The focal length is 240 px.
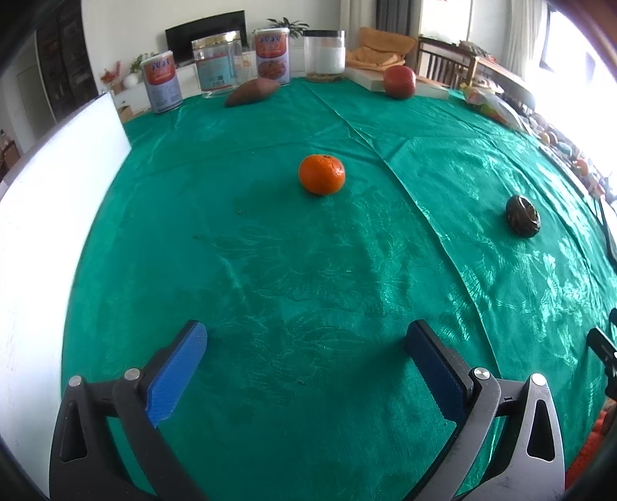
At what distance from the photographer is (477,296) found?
0.397 feet

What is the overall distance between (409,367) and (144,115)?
580 mm

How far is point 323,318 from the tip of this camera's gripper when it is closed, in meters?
0.02

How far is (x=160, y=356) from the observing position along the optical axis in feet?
0.25

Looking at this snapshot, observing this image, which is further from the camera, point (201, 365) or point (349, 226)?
point (349, 226)

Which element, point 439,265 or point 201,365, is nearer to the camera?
point 201,365

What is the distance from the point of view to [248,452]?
7.8 centimetres

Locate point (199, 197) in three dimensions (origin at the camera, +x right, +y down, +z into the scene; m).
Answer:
(-0.086, -0.046, 0.174)

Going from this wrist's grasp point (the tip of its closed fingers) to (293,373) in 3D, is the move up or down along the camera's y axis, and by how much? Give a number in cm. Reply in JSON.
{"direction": "down", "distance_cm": 2.1}

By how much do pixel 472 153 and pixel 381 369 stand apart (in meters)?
0.28

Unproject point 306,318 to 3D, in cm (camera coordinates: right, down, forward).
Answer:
(0.0, 3.2, 11.8)

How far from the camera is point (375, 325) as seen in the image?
114 millimetres

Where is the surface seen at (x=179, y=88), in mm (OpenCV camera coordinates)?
(-242, -318, 323)

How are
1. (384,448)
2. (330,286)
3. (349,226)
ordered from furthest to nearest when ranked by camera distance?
(349,226), (330,286), (384,448)

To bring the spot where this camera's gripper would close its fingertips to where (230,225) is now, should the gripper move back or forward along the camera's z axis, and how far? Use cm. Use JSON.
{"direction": "forward", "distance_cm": 2.5}

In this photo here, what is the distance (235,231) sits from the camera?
0.15 m

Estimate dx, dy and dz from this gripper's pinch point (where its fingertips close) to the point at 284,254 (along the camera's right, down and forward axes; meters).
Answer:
(-0.013, -0.035, 0.011)

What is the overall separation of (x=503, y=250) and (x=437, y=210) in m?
0.07

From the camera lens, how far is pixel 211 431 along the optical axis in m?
0.08

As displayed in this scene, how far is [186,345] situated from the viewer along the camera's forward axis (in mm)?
89

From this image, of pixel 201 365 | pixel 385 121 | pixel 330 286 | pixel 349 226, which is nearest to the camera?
pixel 201 365

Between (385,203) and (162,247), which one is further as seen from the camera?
(385,203)

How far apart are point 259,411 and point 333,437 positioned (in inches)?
1.41

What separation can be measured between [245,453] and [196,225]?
145mm

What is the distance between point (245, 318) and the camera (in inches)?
4.65

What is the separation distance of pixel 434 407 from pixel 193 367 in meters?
0.12

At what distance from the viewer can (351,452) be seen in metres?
0.08
